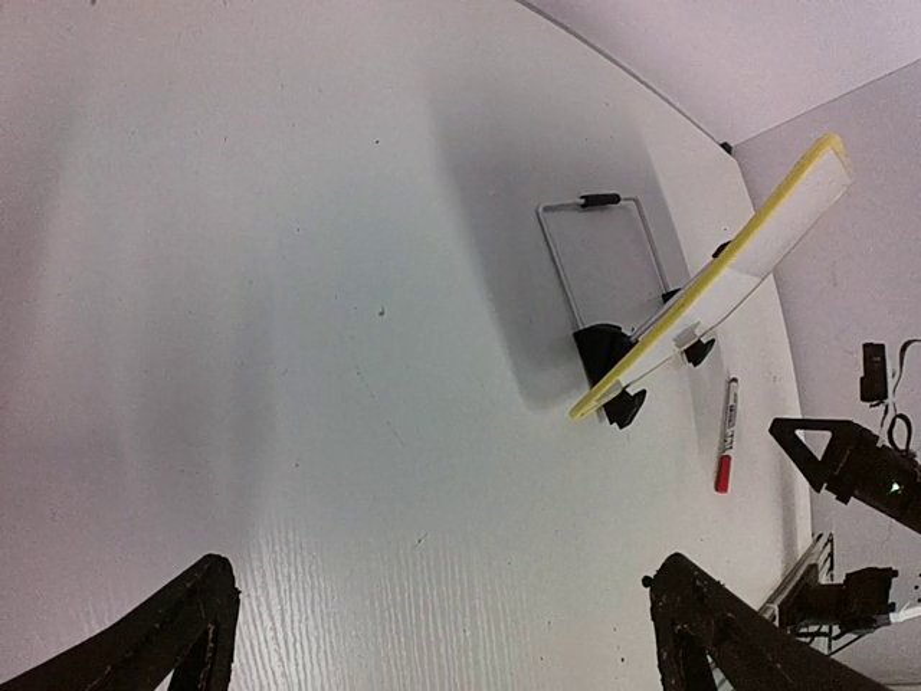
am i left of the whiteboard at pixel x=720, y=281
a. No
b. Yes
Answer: b. Yes
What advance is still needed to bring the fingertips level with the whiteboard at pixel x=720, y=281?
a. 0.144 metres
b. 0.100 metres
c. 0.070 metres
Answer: a. 0.144 metres
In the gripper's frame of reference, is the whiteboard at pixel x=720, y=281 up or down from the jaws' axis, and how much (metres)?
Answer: 0.019 metres up
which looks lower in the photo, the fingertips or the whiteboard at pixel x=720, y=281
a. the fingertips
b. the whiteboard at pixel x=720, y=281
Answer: a. the fingertips
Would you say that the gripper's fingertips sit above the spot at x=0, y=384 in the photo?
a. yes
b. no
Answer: b. no
